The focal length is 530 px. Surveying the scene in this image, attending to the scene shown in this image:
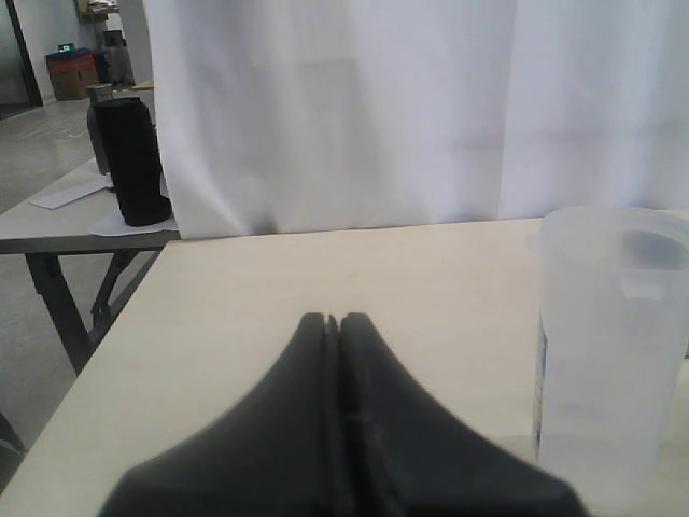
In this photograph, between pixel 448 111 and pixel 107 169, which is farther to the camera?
pixel 107 169

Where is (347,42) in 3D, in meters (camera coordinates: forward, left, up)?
(0.608, -0.005, 0.219)

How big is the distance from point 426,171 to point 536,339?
0.274 meters

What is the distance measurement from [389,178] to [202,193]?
0.247 metres

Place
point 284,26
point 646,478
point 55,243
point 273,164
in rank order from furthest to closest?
1. point 55,243
2. point 273,164
3. point 284,26
4. point 646,478

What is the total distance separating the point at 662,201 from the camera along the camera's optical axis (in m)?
0.708

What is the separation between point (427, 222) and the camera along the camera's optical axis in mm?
717

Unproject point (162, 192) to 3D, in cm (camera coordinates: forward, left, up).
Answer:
(82.3, 27.9, 6.5)

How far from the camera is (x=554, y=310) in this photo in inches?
11.24

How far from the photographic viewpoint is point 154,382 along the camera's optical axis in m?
0.472

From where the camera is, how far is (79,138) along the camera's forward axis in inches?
155.86

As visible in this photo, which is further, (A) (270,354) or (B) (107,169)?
(B) (107,169)

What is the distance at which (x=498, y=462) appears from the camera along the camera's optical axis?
62mm

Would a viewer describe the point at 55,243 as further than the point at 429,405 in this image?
Yes

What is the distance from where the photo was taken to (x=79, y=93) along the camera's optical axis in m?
4.411

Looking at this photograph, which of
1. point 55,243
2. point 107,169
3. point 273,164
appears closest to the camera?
point 273,164

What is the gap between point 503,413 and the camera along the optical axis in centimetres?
40.5

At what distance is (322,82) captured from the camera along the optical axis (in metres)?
0.630

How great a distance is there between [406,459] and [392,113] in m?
0.610

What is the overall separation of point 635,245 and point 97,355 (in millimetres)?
469

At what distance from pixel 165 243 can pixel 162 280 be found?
0.162 metres

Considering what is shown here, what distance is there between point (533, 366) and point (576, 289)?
0.670ft

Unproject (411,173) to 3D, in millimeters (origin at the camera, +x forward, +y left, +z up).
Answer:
(683, -89, 78)
